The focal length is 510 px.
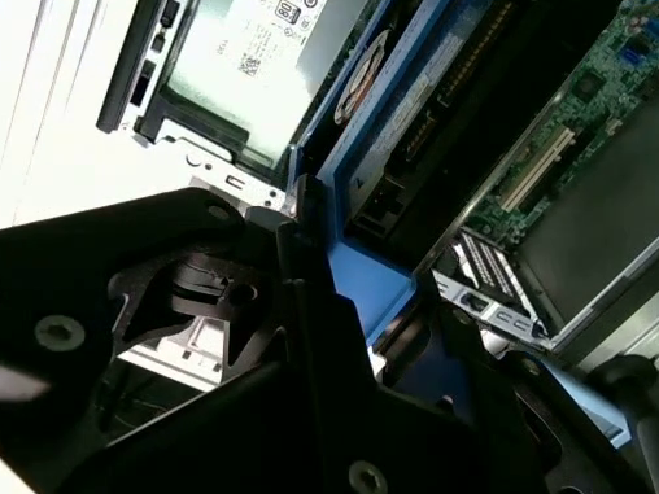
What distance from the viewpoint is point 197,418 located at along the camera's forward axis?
69 millimetres

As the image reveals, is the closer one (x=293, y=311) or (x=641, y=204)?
(x=293, y=311)

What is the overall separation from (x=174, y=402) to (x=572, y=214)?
162.5cm

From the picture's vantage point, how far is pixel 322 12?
0.891 ft

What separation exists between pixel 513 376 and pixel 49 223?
10.2 cm

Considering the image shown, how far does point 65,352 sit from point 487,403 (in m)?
0.07

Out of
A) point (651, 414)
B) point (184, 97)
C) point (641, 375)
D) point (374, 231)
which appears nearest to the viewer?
point (374, 231)

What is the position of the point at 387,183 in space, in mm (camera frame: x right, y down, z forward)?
(15, -16, 133)

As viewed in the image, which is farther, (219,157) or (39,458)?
(219,157)

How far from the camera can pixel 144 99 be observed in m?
0.28

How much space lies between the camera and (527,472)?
0.268 feet

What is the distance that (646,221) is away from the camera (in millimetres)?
353

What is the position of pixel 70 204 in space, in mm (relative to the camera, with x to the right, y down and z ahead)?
(-256, -42, 503)

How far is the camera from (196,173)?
0.30 metres

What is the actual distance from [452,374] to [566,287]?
1.103ft

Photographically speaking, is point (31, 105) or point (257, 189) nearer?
point (257, 189)

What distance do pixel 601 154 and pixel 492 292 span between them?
0.19m

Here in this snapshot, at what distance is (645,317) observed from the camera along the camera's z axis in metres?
0.57

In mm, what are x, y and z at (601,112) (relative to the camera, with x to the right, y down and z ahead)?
(230, -114, 438)

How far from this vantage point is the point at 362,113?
15.8 cm

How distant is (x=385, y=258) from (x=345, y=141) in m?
0.04

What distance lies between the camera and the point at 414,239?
5.40 inches

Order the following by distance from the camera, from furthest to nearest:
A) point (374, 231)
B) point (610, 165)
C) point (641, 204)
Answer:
point (610, 165) → point (641, 204) → point (374, 231)
